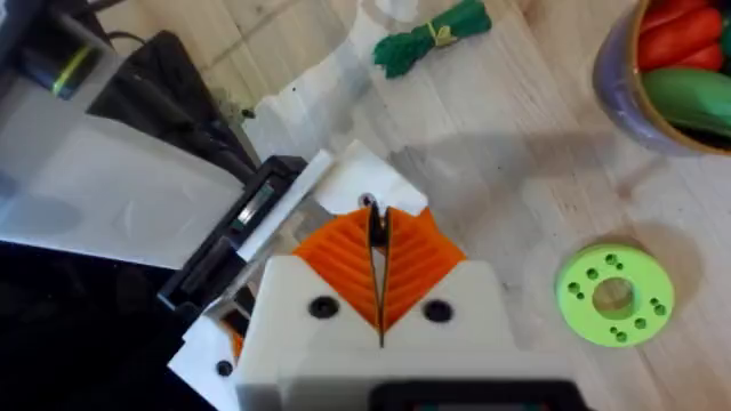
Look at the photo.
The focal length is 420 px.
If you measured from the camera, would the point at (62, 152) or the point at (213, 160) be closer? the point at (62, 152)
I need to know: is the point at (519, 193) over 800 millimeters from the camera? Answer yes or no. no
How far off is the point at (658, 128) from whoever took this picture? 268 millimeters
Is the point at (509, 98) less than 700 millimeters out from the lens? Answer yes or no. yes
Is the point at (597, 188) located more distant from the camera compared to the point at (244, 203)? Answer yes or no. yes
